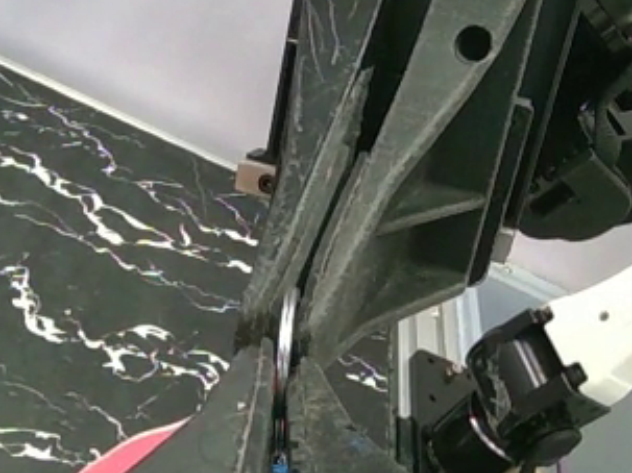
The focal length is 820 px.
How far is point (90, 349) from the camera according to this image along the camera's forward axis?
533 millimetres

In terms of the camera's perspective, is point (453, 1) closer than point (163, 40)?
Yes

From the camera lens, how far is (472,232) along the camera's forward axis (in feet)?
0.670

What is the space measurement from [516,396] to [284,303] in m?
0.414

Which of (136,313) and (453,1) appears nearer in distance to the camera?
(453,1)

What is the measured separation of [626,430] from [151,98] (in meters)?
0.540

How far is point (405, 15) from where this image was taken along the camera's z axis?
0.195 meters

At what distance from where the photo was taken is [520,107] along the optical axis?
0.205 metres

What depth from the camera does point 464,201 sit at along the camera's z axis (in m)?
0.196

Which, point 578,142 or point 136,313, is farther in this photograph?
point 136,313

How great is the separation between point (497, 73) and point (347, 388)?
1.510ft

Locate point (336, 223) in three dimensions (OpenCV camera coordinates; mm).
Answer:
(4, -2, 163)

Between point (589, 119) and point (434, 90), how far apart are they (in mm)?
157

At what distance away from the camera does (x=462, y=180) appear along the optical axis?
0.202 m

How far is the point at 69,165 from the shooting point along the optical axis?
0.642m

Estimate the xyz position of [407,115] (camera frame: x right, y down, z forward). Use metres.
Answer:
(0.019, -0.025, 0.172)

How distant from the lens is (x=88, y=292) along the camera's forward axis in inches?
22.16
